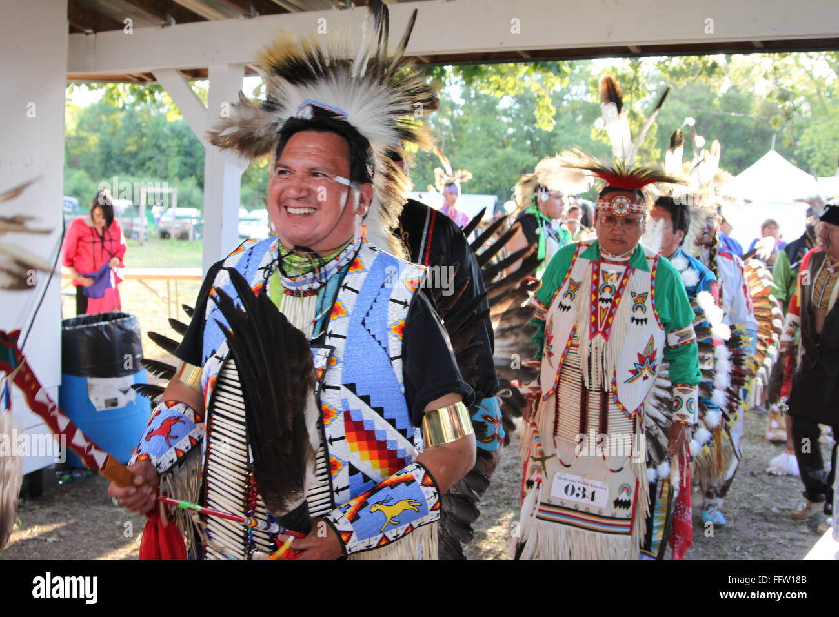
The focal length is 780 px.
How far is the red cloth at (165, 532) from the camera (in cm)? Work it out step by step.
Opposite edges: (156, 510), (156, 559)
Physical size: about 10.4 cm
Size in the image = 559 - 510 = 49 px
Depth = focal length * physical size / size in the image = 780 * 10.4 / 49 = 165.6 cm
